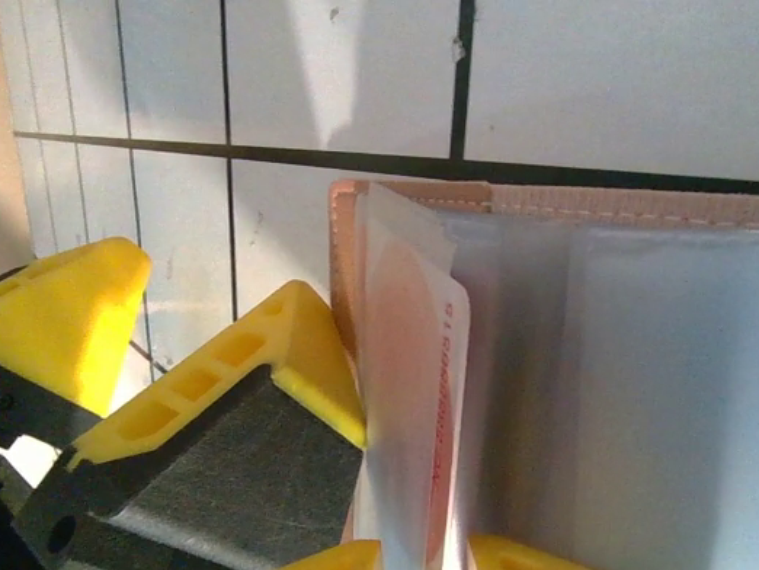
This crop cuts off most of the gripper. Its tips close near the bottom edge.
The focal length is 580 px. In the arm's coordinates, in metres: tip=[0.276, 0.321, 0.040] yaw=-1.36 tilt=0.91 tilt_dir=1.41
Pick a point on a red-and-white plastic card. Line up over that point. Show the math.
Red-and-white plastic card: at (413, 436)
Going straight down, the gripper lands at: (482, 538)
Gap right in the picture ≈ -0.013 m
Gap up in the picture ≈ 0.017 m
Picture right, in the arm's axes = (cos(yaw), sin(yaw)) = (cos(-1.36), sin(-1.36)) = (0.209, -0.978)
Picture up, in the arm's axes = (-sin(yaw), cos(yaw)) = (0.978, 0.209)
Move = gap right × picture right + gap up × picture up = -0.013 × (0.209, -0.978) + 0.017 × (0.978, 0.209) = (0.014, 0.016) m
Target = tip + move = (0.276, 0.321) + (0.014, 0.016) = (0.290, 0.337) m
Distance to move = √(0.014² + 0.016²) = 0.021 m
Already lined up (within 0.02 m)? 0.021 ≥ 0.02, so no
